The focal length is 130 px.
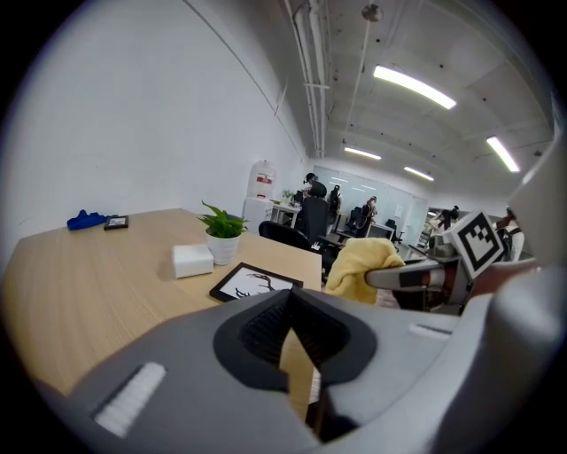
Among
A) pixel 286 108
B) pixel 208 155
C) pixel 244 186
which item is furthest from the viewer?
pixel 286 108

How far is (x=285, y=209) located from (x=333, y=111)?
11.006 ft

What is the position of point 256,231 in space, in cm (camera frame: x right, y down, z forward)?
(-35.5, 7.0, 170.5)

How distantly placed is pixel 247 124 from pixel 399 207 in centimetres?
574.7

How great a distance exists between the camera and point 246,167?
1504 millimetres

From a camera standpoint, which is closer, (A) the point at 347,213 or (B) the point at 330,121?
(B) the point at 330,121

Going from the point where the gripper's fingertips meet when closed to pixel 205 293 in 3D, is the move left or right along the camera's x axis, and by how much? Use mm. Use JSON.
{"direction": "left", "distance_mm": 184}

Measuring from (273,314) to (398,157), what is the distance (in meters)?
6.414

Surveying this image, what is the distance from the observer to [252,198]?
1659mm

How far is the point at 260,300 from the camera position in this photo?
3.49 inches

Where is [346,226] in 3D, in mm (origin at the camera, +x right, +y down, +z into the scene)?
(2455, 4, 4932)

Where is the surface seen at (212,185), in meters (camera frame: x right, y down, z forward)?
(-0.644, -0.366, 1.091)

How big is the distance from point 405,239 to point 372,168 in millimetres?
3061

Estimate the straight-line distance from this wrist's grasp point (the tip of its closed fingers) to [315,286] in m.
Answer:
0.306

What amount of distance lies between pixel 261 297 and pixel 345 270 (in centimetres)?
15.1

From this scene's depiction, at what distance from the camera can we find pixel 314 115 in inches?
89.97

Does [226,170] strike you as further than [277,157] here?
No

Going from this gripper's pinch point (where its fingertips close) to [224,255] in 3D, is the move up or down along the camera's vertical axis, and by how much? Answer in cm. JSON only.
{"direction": "down", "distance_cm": 3.2}

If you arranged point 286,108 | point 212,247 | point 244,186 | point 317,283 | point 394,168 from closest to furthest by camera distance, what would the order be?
1. point 212,247
2. point 317,283
3. point 244,186
4. point 286,108
5. point 394,168

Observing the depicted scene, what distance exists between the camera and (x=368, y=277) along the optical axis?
0.571ft

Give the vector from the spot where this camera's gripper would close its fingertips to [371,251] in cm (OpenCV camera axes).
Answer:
(12.7, -1.5, 7.2)

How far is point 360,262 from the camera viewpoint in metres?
0.182

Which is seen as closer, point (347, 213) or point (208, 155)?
point (208, 155)

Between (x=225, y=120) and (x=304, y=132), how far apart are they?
3.140 metres

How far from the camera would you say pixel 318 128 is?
276.5 centimetres

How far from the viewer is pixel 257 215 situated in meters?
1.665

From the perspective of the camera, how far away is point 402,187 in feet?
13.505
